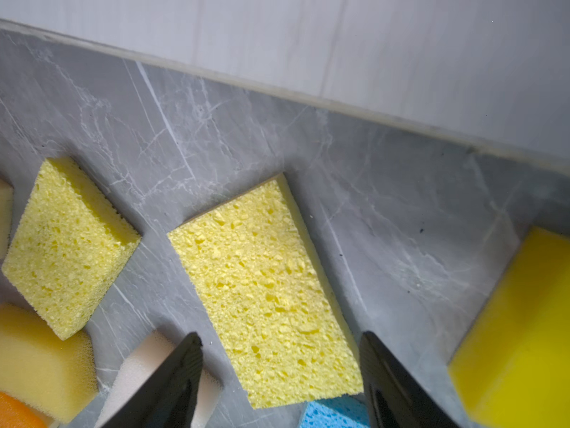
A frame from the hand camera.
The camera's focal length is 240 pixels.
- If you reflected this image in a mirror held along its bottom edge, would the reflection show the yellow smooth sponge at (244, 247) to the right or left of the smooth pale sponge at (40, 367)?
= right
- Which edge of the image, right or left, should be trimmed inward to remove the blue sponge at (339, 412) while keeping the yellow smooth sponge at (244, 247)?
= right
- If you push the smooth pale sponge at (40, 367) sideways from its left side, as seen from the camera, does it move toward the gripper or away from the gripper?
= toward the gripper
